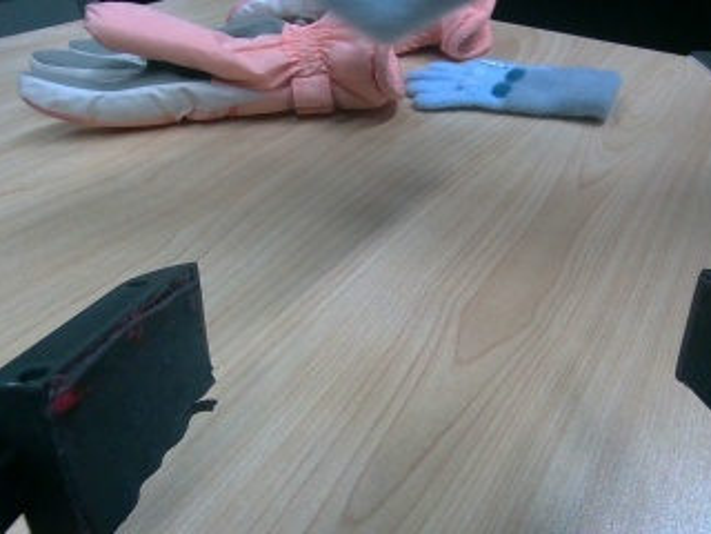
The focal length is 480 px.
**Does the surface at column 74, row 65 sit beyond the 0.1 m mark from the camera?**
Yes.

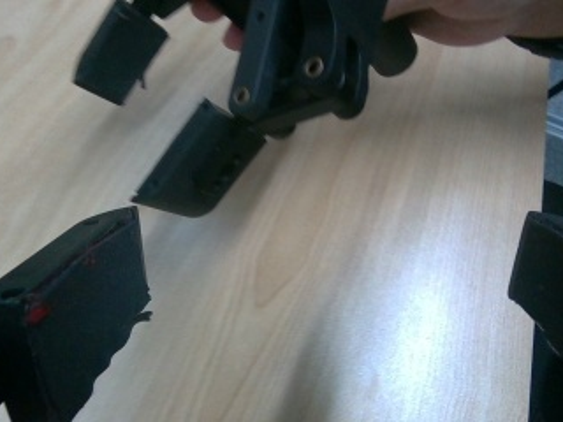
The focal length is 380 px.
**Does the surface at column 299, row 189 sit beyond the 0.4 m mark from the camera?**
No.

